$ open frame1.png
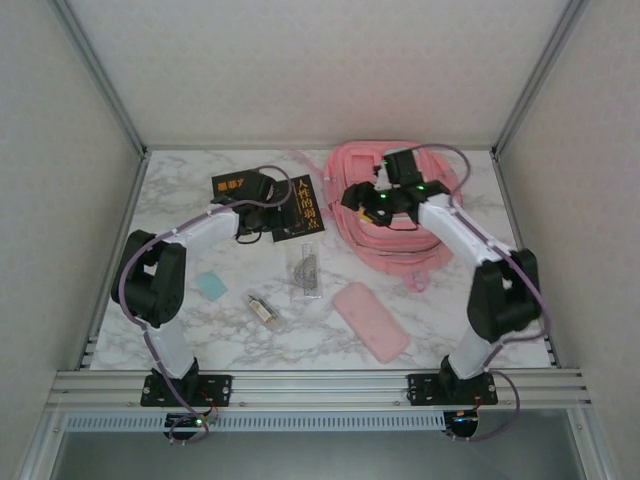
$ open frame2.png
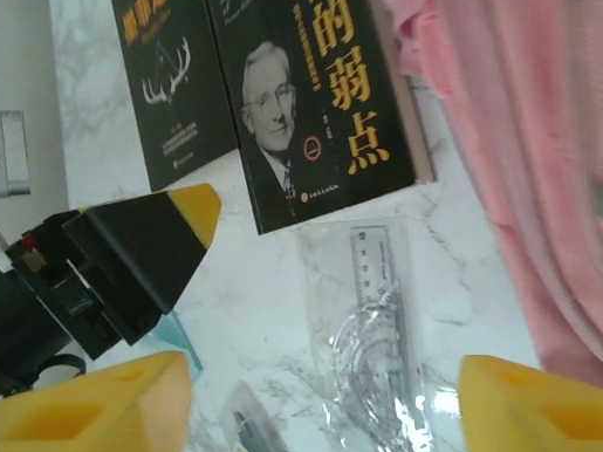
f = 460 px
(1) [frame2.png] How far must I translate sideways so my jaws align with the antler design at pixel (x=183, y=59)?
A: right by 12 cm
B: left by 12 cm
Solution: B
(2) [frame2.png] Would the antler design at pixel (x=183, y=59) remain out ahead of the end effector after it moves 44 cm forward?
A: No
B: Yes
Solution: A
